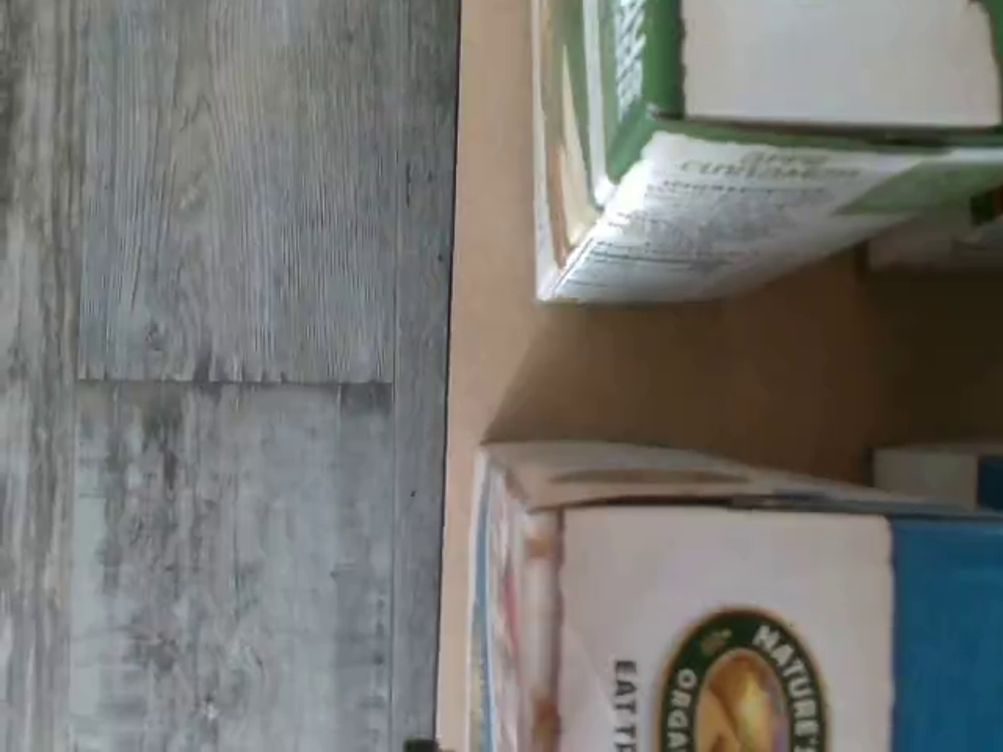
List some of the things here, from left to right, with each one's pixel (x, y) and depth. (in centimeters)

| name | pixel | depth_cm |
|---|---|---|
| white blue cereal box | [624, 597] | 11.7 |
| green white cereal box | [685, 149] | 12.8 |
| white blue cereal box | [964, 475] | 25.5 |

